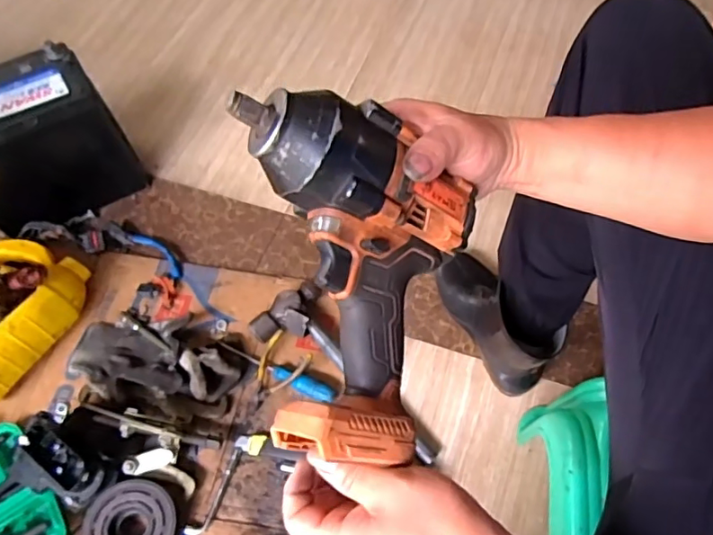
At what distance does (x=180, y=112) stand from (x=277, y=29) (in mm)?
265

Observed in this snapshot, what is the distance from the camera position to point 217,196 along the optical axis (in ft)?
3.311

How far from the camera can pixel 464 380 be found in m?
0.789

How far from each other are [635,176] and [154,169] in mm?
866

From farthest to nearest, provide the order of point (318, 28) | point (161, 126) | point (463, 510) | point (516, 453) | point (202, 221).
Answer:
point (318, 28)
point (161, 126)
point (202, 221)
point (516, 453)
point (463, 510)

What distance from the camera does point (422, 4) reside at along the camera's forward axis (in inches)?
49.08

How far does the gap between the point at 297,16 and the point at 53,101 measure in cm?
55.5

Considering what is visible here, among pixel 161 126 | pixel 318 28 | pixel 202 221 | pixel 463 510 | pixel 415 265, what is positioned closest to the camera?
pixel 463 510

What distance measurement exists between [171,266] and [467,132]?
677 mm

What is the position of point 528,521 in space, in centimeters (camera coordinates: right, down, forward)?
(22.8, 33.7, 66.3)

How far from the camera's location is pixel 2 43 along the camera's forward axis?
1216 mm

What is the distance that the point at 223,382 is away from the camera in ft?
2.584

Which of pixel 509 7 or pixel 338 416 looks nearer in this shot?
pixel 338 416

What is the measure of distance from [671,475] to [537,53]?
102.8cm

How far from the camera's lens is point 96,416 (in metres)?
0.751

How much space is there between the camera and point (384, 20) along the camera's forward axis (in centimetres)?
122.6

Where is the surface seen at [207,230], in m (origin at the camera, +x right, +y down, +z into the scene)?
(-0.243, -0.056, 0.964)

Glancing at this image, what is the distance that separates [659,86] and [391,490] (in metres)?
0.420

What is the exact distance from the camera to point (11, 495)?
0.741 metres

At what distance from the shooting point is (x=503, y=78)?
45.07 inches

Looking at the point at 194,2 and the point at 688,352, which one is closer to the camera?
the point at 688,352

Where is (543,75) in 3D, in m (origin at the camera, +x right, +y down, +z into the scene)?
(0.401, -0.402, 1.156)

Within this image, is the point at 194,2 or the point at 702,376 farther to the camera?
the point at 194,2
